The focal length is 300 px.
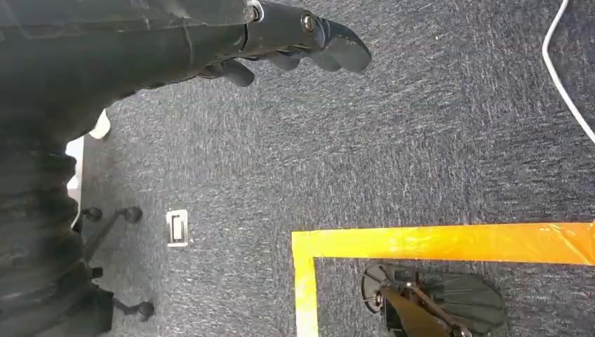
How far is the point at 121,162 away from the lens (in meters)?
1.313

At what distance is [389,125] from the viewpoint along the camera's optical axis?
0.615 metres

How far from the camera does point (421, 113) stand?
58.0cm

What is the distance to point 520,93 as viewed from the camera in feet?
1.611

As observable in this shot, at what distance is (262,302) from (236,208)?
266 mm

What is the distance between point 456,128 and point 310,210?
0.358 m

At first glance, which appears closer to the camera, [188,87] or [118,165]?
[188,87]

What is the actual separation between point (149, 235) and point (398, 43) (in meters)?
1.078

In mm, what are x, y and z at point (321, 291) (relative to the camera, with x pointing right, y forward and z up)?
(43, 694, -280)

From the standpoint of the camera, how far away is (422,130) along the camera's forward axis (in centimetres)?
57.6

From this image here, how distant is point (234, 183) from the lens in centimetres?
88.5

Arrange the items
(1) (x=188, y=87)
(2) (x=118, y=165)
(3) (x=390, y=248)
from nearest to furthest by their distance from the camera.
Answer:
(3) (x=390, y=248)
(1) (x=188, y=87)
(2) (x=118, y=165)

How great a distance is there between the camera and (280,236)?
77.3 centimetres

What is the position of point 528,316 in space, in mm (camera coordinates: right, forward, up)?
(351, 461, -227)

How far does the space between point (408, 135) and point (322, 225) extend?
0.899 ft

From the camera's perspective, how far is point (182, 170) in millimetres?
1041

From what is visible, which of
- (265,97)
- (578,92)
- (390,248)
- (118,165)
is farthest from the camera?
(118,165)

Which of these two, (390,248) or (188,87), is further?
(188,87)

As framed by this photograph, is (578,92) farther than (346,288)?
No

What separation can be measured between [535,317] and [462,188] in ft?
0.723

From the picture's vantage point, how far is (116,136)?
4.477 feet

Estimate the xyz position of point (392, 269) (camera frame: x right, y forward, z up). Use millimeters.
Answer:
(176, 586, -194)

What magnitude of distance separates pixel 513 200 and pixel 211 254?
2.624ft
